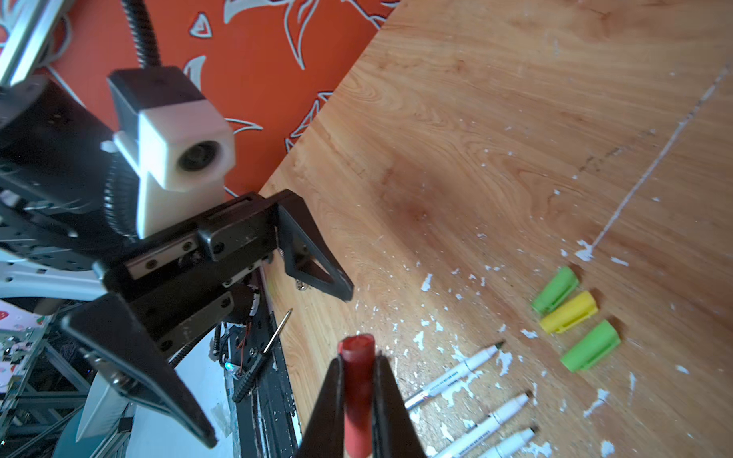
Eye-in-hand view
For the red pen cap at (357, 392) and the pens at (481, 432), whose distance to the camera is larger? The pens
Say whether the spot at (126, 131) is located less than 50mm from the camera that shot this. Write 1 for yes and 0 for no. 0
Between the spot at (369, 419) and the spot at (399, 11), which is further from where the shot was taken? The spot at (399, 11)
the depth at the spot at (513, 313) in millimeters? About 244mm
Of the spot at (521, 74) and the spot at (152, 257), which one is farther from the camera? The spot at (521, 74)
